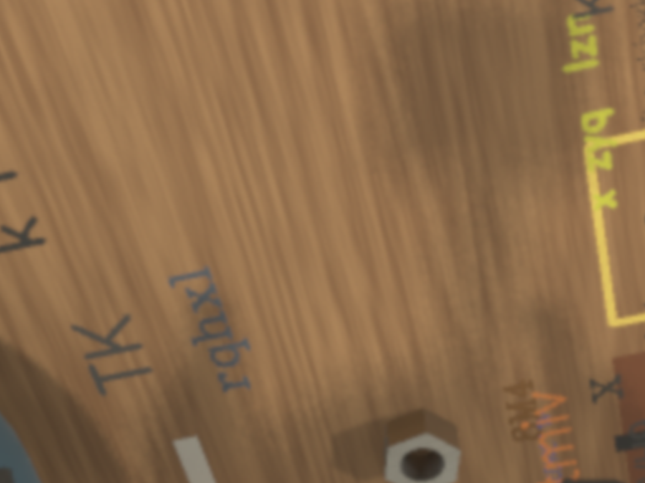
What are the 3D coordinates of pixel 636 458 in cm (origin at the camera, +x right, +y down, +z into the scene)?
(8.8, 6.1, 30.0)

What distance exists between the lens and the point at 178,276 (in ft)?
0.877

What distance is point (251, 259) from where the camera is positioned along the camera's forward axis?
10.41 inches

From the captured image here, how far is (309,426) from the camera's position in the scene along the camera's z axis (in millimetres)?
294

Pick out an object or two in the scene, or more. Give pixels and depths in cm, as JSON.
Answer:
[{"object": "nut", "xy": [426, 464], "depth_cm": 29.6}]

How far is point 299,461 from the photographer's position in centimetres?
30.1

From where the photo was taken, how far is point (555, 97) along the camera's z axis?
240 mm

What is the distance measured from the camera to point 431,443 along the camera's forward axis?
28.3 centimetres

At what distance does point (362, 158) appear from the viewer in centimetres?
24.9

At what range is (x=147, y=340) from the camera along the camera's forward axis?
27.8 cm
